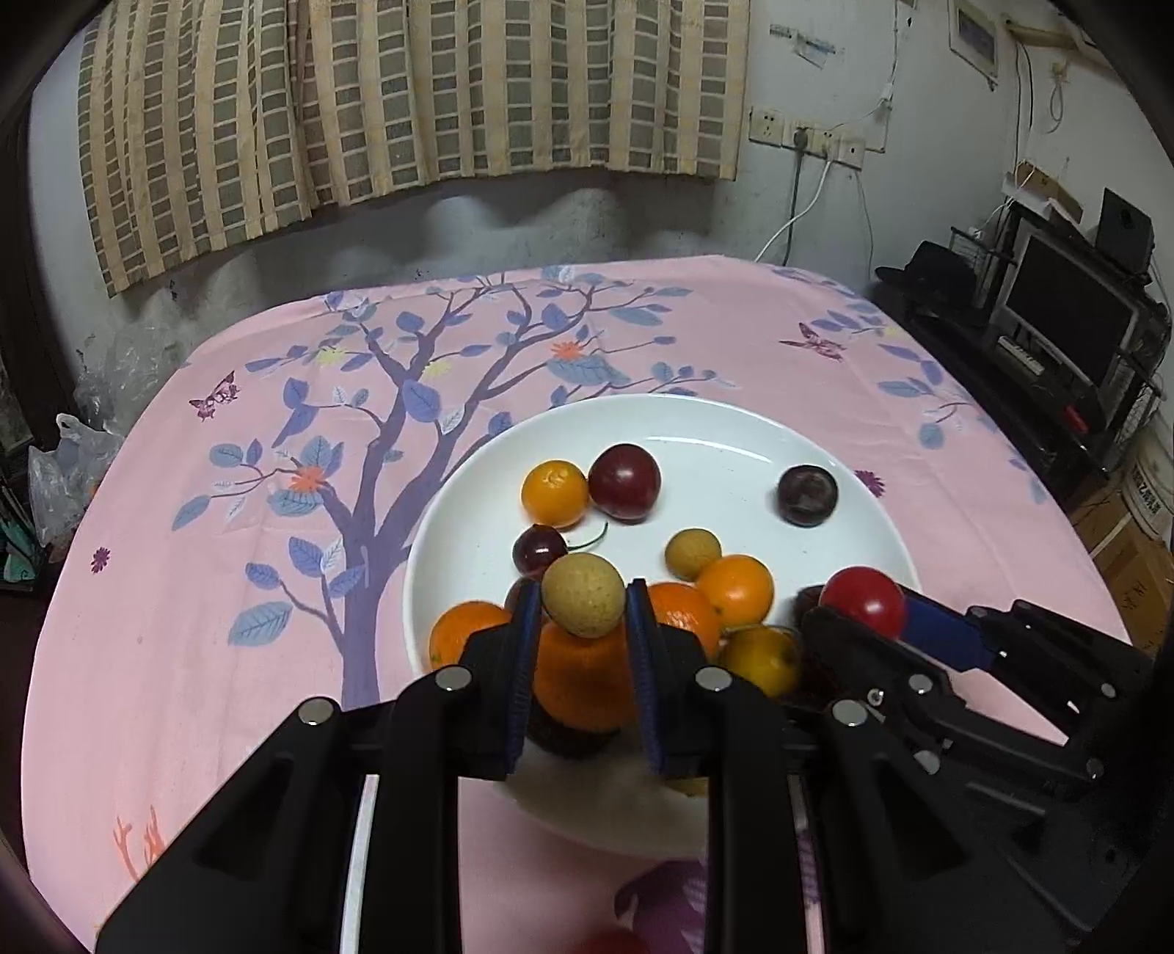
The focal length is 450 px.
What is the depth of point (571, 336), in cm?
38.1
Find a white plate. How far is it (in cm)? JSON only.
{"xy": [734, 419], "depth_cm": 27.7}
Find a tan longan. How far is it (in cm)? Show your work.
Pixel: (584, 595)
Endpoints: (583, 552), (583, 638)
Size in pixels = 638 - 552 = 86 px
Real size ~ 2.4 cm
Depth = focal length * real size / size in pixels = 450 * 2.4 / 86 = 12.6 cm
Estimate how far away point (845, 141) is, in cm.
70.6
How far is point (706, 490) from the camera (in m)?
0.264
